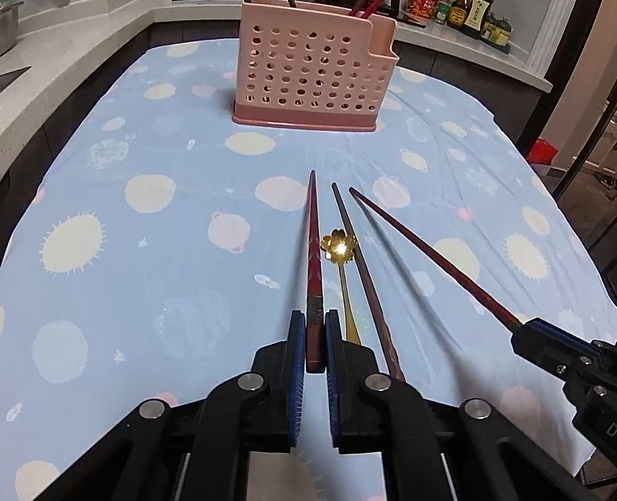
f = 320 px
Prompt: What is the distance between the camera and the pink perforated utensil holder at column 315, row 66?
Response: about 12.1in

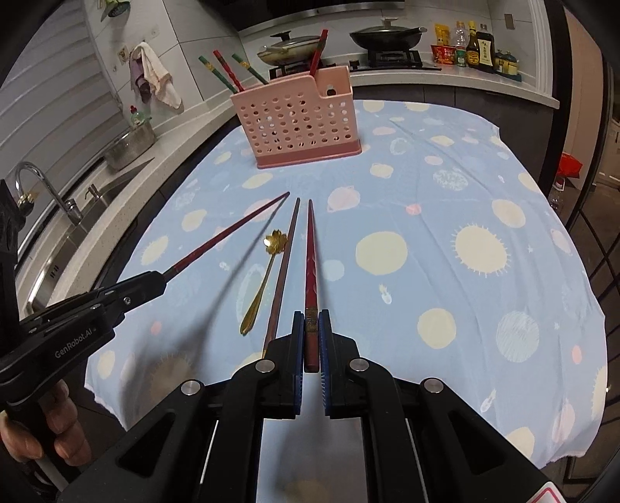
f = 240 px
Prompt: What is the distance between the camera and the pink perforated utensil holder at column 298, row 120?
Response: about 12.6in

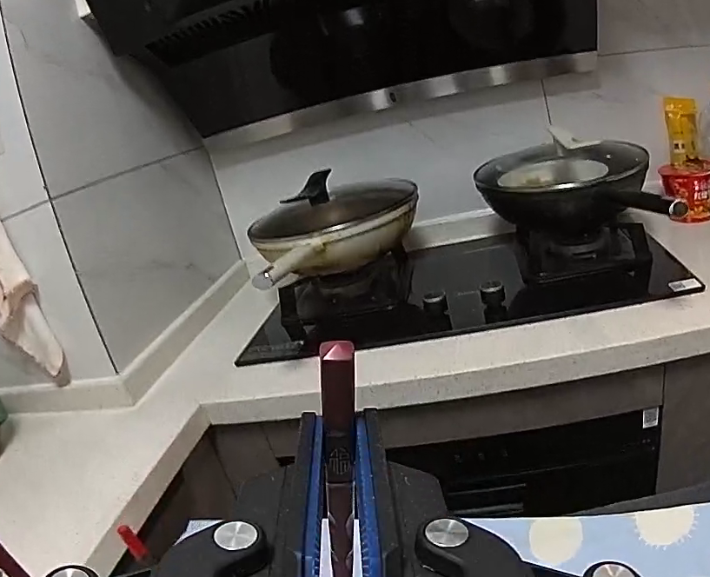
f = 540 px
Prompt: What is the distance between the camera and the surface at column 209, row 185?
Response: about 48.1in

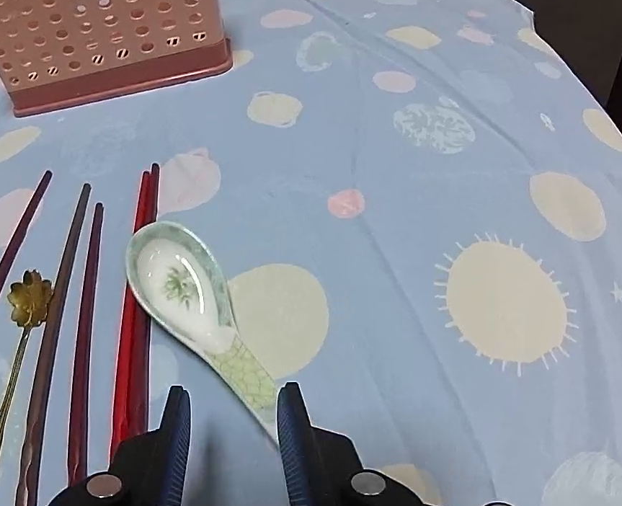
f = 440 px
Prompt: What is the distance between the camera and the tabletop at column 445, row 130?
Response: about 10.1in

